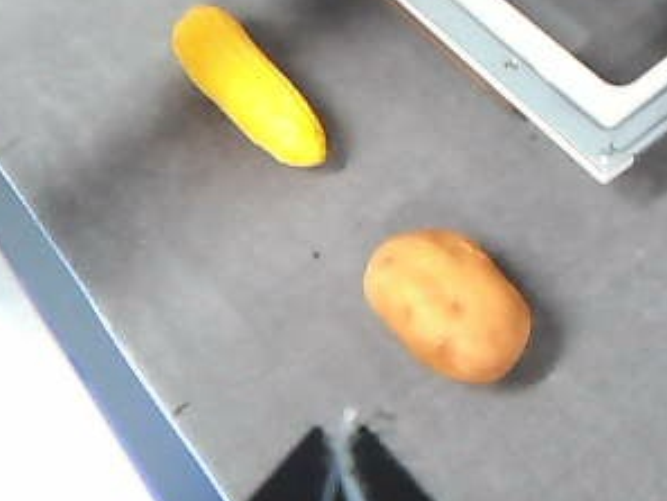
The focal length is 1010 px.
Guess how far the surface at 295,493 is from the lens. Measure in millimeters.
108
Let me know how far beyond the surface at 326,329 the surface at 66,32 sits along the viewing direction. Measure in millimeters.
130
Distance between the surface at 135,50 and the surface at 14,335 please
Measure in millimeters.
201
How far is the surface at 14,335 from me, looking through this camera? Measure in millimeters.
591
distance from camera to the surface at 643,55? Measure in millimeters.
579
